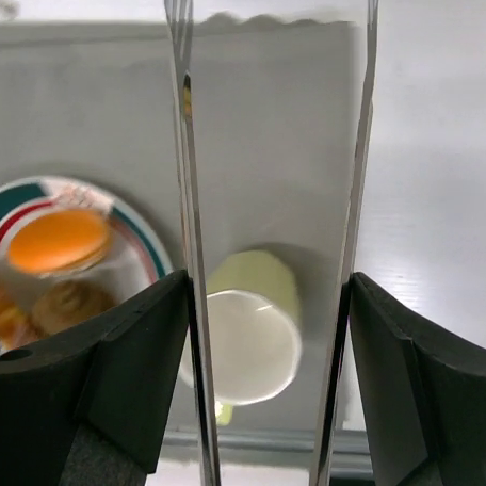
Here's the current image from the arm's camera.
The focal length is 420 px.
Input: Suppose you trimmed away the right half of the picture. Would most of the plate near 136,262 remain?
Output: Yes
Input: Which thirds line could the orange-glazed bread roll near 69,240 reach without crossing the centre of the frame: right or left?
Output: Left
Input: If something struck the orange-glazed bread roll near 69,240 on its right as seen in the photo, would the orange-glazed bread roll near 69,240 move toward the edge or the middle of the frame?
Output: The edge
